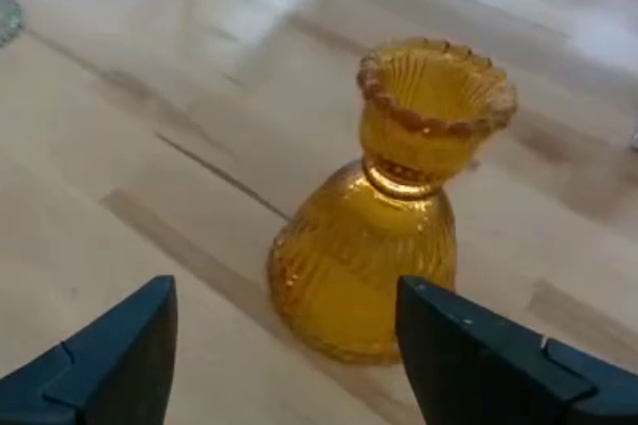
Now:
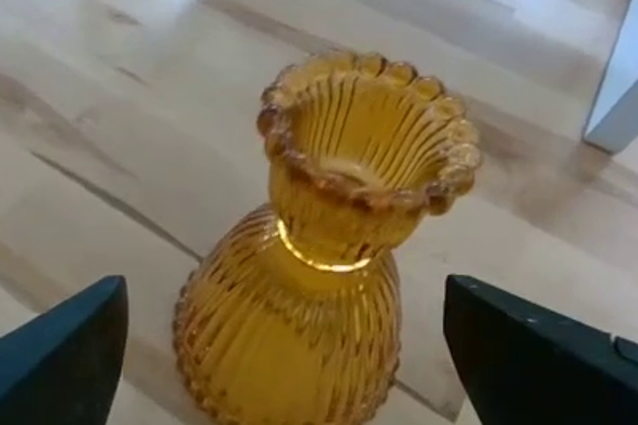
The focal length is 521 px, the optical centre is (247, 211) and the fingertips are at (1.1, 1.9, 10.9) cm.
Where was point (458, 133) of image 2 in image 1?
[500, 90]
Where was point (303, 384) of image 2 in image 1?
[373, 306]
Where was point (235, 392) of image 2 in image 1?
[318, 312]
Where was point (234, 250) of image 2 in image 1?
[321, 201]
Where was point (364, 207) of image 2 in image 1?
[429, 129]
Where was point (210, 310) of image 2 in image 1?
[302, 244]
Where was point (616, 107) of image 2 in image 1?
out of view
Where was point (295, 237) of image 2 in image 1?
[375, 163]
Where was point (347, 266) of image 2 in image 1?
[414, 187]
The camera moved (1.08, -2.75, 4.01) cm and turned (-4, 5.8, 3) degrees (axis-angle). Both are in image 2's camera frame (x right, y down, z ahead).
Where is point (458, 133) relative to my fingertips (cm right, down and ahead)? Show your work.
Match in image 1: (500, 90)
Lens distortion: small
Without the rotation = (500, 90) rotated by (4, -5.8, -3) degrees = (434, 45)
Parallax in y = 45 - 133 = -88 px
Pixels from centre = 45 - 211 = -166 px
Depth = (focal length · move down - pixels from centre · move ahead) / parallax = (521 · (-2.75) - (-166) · 4.01) / (-88) = (-1432.75 - (-665.66)) / (-88) = -767.09 / (-88) = 8.7 cm
Right of the camera = (x - centre x) · depth / focal length = (458 - 247) · 8.7 / 521 = 3.5 cm
Down from the camera = (y - centre y) · depth / focal length = (133 - 211) · 8.7 / 521 = -1.3 cm
From the fingertips = (right, down, depth) - fingertips = (3.5, -1.3, 8.7) - (1.1, 1.9, 10.9) = (2.4, -3.2, -2.2) cm
Between the fingers? no
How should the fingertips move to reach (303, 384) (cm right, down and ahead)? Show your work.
Match in image 1: (373, 306)
Lens distortion: small
Without the rotation = (373, 306) rotated by (4, -5.8, -3) degrees = (321, 262)
Parallax in y = 262 - 384 = -122 px
Pixels from centre = 262 - 211 = 51 px
Depth = (focal length · move down - pixels from centre · move ahead) / parallax = (521 · (-2.75) - 51 · 4.01) / (-122) = (-1432.75 - 204.51) / (-122) = -1637.26 / (-122) = 13.4 cm
Right of the camera = (x - centre x) · depth / focal length = (303 - 247) · 13.4 / 521 = 1.4 cm
Down from the camera = (y - centre y) · depth / focal length = (384 - 211) · 13.4 / 521 = 4.4 cm
From the fingertips = (right, down, depth) - fingertips = (1.4, 4.4, 13.4) - (1.1, 1.9, 10.9) = (0.3, 2.5, 2.5) cm
Between the fingers? no
